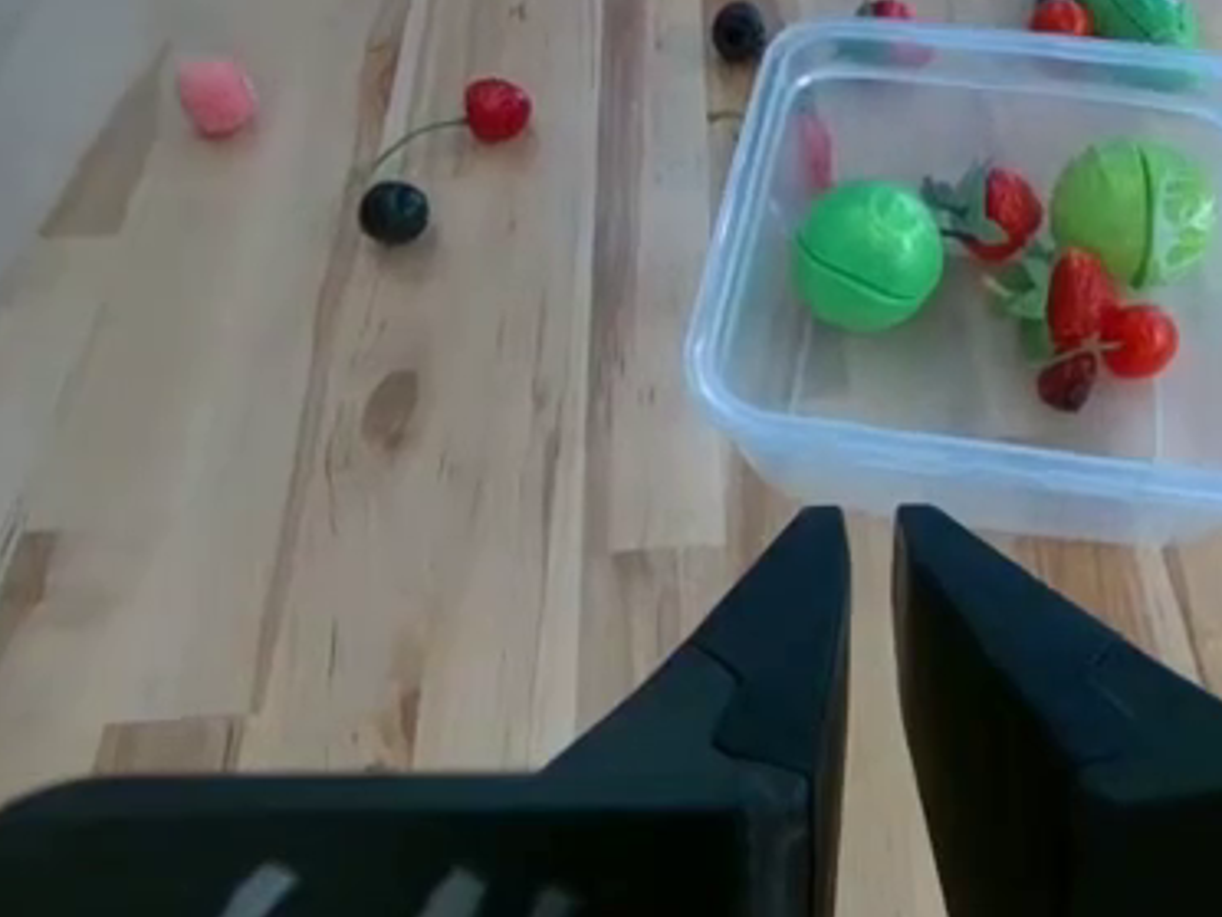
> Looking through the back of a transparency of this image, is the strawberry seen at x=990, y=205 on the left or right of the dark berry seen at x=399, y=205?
left
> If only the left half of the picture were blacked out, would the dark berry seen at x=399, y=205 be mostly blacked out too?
yes
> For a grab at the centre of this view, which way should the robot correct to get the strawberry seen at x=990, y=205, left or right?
right
